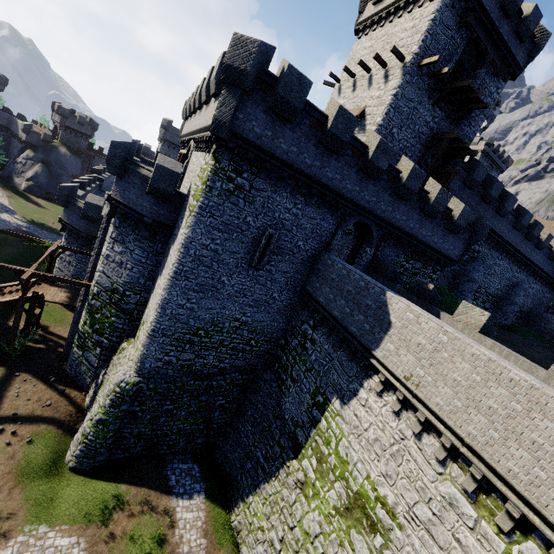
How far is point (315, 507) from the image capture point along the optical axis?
42.1 feet

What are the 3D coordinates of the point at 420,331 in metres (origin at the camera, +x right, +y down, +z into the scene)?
(5.41, 2.08, 10.46)

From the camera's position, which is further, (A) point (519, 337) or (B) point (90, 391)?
(A) point (519, 337)

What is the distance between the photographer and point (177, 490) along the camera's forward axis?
15945 mm

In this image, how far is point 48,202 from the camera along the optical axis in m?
53.2

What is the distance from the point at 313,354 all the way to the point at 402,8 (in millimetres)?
26814

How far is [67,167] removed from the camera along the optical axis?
5669 centimetres

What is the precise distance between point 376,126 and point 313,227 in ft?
34.7

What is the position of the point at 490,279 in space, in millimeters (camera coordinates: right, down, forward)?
(23687, 240, 30750)

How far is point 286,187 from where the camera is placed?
1477cm

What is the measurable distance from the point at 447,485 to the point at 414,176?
14930 millimetres

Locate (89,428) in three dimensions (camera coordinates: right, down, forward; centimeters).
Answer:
(-1024, 825, 1513)

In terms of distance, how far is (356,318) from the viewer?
43.4 feet

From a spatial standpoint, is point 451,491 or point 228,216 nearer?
point 451,491

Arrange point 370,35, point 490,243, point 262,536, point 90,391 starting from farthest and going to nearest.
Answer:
point 490,243 → point 370,35 → point 90,391 → point 262,536

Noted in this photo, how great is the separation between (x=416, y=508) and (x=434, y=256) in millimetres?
16534

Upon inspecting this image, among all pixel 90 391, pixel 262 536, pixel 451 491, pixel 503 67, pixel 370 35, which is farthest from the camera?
pixel 370 35

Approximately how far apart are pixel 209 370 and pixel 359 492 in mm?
10398

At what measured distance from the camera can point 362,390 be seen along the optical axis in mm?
12453

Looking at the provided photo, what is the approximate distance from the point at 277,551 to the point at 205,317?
38.8ft

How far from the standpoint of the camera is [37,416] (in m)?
16.8

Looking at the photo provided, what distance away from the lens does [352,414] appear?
41.1 ft

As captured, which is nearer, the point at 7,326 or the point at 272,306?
the point at 272,306
